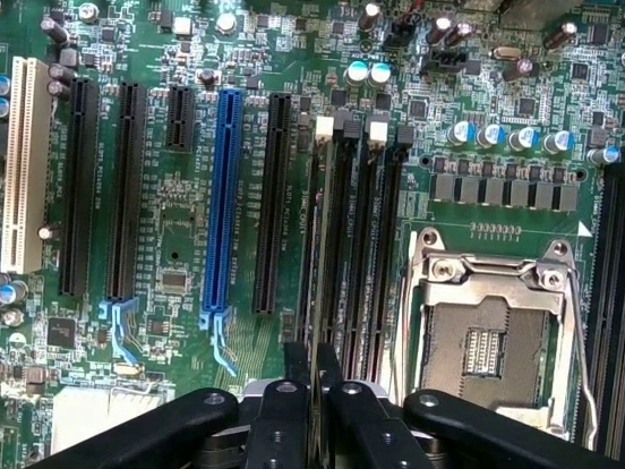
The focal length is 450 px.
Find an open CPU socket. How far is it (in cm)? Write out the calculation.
Location: (485, 339)
Opposite edges: (399, 324), (576, 339)
Size in the image = √((576 - 399)² + (339 - 324)²) = 178 px
Physical size ≈ 7.9 cm
Distance from the camera = focal length · physical size / size in the image = 450 · 7.9 / 178 = 20.0 cm
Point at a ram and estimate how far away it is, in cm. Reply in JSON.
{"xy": [317, 259], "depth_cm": 18.9}
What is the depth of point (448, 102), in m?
0.187
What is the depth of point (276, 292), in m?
0.192
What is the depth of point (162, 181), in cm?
19.1
